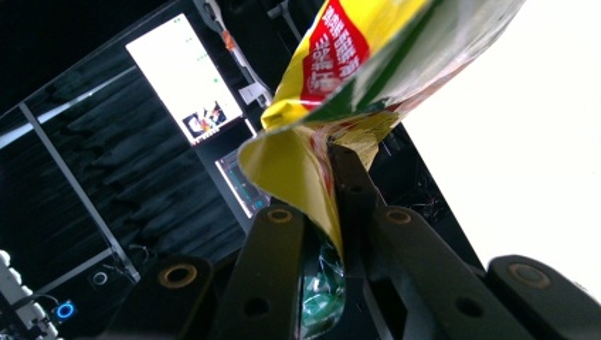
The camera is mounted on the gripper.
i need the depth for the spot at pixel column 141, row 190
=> 7.5 feet
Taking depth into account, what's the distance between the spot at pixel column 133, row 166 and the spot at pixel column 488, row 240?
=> 7.7 feet
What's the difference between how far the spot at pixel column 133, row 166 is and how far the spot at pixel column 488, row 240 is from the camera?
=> 5.8 feet
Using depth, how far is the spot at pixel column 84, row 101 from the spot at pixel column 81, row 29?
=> 4.3 feet
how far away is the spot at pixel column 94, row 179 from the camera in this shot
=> 7.5 feet
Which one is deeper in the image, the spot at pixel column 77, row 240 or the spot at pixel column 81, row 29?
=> the spot at pixel column 77, row 240
